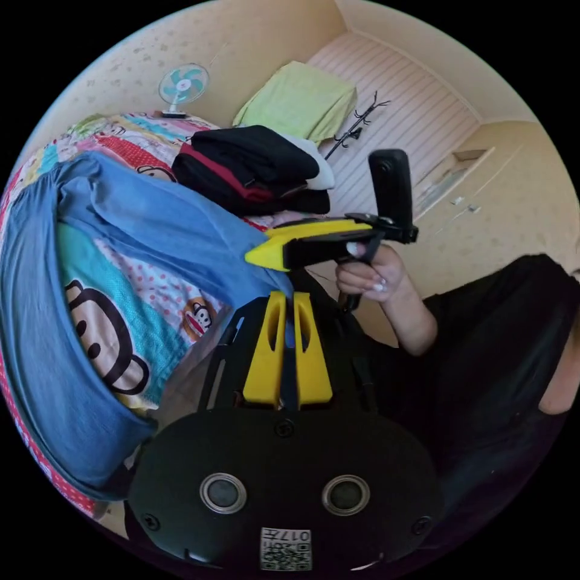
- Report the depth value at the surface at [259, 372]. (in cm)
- Its depth is about 7.0 cm.
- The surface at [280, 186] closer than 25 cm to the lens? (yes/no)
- No
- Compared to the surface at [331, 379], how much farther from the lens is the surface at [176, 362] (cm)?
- Roughly 14.4 cm farther from the camera.
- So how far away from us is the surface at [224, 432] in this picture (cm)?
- Close to 4.3 cm.
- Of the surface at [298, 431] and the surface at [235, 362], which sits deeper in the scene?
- I think the surface at [235, 362].
